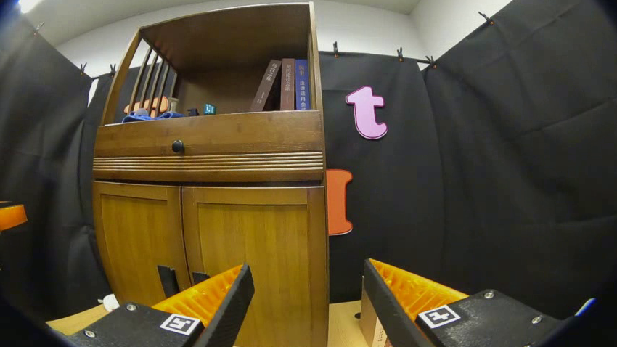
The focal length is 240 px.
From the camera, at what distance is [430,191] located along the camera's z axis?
1039 millimetres

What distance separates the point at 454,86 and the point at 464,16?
4.102 ft

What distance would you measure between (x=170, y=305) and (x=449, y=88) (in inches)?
55.53

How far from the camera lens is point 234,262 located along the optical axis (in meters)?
0.41

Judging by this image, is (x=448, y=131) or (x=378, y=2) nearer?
(x=448, y=131)

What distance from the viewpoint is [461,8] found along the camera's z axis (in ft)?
4.08

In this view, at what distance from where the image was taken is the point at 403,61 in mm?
1198

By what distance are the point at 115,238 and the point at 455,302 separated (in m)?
0.63

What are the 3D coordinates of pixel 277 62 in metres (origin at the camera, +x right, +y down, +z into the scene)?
(-0.107, -0.441, 0.721)

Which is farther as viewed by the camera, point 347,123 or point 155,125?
point 347,123

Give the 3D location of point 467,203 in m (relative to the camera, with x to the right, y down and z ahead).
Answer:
(0.751, 0.180, 0.910)

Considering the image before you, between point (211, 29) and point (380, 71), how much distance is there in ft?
3.12

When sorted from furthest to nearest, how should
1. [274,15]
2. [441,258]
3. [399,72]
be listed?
1. [399,72]
2. [441,258]
3. [274,15]

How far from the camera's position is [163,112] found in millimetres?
828

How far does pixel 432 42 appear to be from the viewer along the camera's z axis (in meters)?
1.79

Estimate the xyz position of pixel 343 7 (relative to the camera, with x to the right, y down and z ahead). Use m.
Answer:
(0.437, -2.185, 2.037)

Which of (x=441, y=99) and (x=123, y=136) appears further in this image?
(x=441, y=99)

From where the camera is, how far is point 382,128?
108.6 centimetres

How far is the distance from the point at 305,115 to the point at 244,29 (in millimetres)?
510

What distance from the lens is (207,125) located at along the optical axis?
439 millimetres

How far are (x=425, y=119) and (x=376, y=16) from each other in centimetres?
198.8

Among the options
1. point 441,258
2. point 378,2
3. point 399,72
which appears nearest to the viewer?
point 441,258

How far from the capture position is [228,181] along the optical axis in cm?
43.1
